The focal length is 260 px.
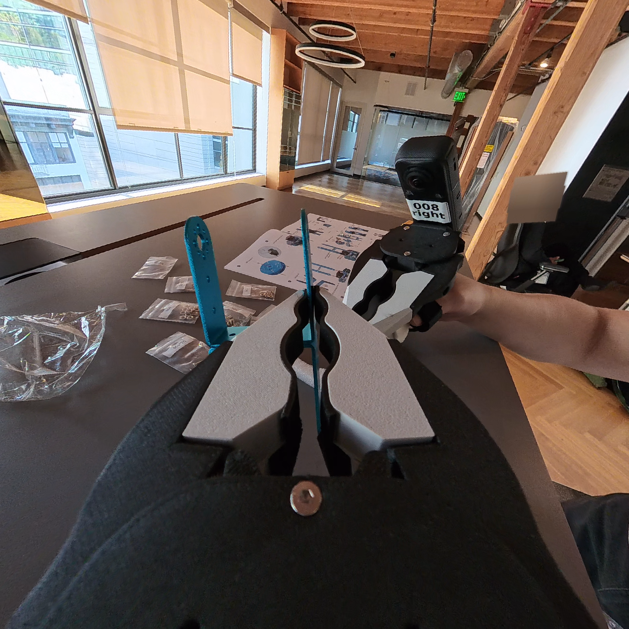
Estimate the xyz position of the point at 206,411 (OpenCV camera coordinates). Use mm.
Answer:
(-29, 26, 71)

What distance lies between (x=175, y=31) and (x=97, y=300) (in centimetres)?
491.5

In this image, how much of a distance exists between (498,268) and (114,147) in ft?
15.25

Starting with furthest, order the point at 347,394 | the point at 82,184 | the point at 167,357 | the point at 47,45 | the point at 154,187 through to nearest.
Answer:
1. the point at 154,187
2. the point at 82,184
3. the point at 47,45
4. the point at 167,357
5. the point at 347,394

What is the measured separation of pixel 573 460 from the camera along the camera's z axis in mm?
1522

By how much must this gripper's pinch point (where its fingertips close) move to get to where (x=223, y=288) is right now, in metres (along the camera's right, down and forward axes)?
(-0.125, -0.022, 0.214)

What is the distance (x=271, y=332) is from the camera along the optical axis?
100 millimetres

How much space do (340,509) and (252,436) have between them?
1.07 inches

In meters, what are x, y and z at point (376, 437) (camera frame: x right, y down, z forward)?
(0.015, 0.030, 0.064)

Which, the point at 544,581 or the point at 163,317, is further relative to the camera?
the point at 163,317

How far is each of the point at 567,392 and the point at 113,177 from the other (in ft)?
17.08

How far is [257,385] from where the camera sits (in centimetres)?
7.9

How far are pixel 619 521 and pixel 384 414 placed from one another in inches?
25.50

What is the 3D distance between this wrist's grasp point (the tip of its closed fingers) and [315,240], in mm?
425

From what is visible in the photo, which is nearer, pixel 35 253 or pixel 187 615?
pixel 187 615

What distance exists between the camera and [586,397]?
199.1 centimetres

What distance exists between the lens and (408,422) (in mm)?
68

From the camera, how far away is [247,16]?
4.36 meters

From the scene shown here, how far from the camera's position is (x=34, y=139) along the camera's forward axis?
262.2 cm

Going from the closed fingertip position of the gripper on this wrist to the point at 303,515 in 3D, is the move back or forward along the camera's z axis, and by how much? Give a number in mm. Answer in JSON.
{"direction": "back", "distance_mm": 104}

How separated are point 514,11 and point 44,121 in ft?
19.43

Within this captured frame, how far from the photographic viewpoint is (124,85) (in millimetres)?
2997

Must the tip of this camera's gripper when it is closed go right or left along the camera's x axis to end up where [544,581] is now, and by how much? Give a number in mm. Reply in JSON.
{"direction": "right", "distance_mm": 38}

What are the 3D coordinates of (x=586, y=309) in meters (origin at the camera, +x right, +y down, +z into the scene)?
(0.329, -0.006, 0.319)

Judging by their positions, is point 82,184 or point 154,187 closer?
point 82,184

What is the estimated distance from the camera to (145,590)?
0.04 meters

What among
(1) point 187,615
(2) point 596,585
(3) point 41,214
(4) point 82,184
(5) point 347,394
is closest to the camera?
(1) point 187,615
